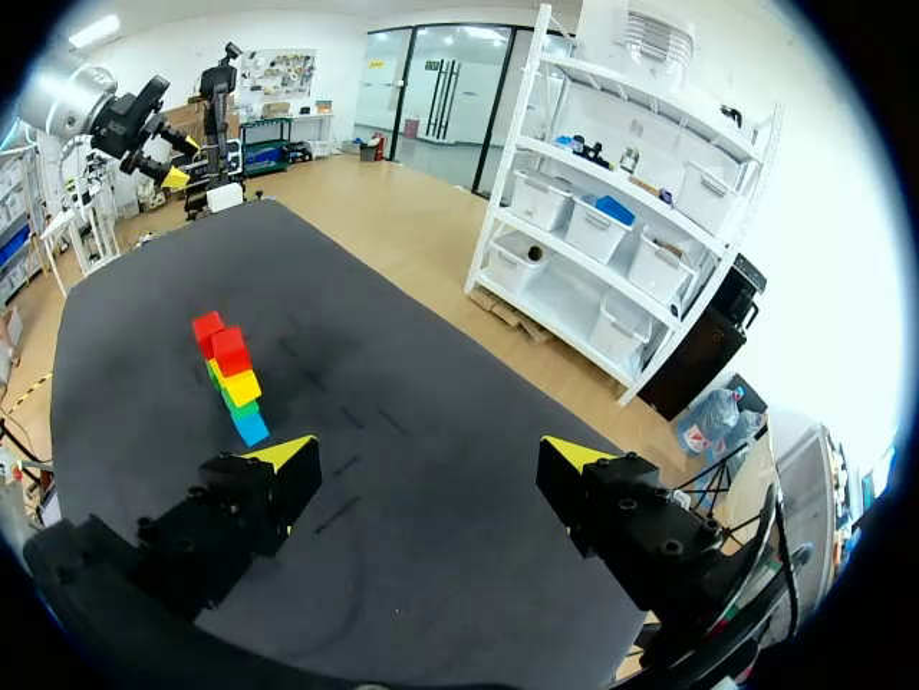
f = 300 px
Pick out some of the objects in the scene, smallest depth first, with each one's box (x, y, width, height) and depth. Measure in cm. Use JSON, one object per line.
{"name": "red cube", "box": [211, 326, 40, 52], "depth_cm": 21.7}
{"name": "red cube", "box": [192, 310, 32, 49], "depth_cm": 22.6}
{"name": "yellow cube", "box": [221, 369, 40, 38], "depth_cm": 23.3}
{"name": "blue cube", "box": [233, 413, 36, 34], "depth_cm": 26.2}
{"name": "white metal shelf", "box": [517, 137, 210, 122], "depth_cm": 92.6}
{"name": "white plastic bin", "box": [628, 233, 67, 73], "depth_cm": 103.9}
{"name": "white plastic bin", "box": [566, 197, 66, 67], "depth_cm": 114.7}
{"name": "white metal shelf", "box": [495, 208, 184, 121], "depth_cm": 117.0}
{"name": "white plastic bin", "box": [510, 170, 63, 61], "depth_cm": 124.4}
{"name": "white plastic bin", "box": [589, 290, 63, 72], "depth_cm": 126.1}
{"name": "white plastic bin", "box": [484, 231, 67, 62], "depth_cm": 146.6}
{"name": "white metal shelf", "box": [474, 272, 164, 115], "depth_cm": 160.2}

